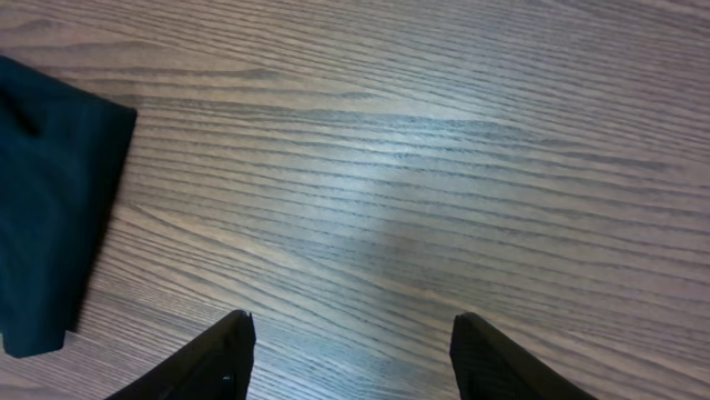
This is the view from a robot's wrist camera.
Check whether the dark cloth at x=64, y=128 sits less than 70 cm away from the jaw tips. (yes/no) yes
